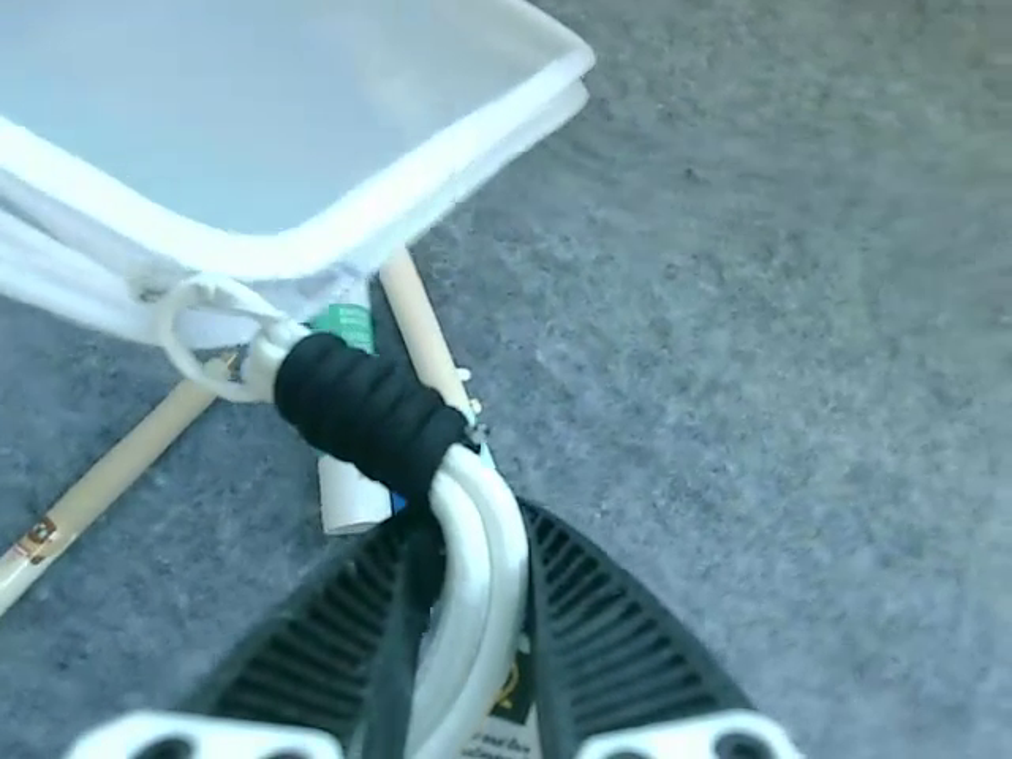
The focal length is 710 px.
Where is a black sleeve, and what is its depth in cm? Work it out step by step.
Pixel: (367, 411)
Edges: (283, 363), (443, 455)
Size in pixels = sqrt((443 - 283)^2 + (455 - 363)^2) = 185 px
Real size ≈ 3.0 cm
Depth = focal length * real size / size in pixels = 710 * 3.0 / 185 = 11.5 cm
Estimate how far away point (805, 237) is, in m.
0.27
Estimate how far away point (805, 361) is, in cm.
25.0
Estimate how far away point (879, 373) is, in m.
0.25
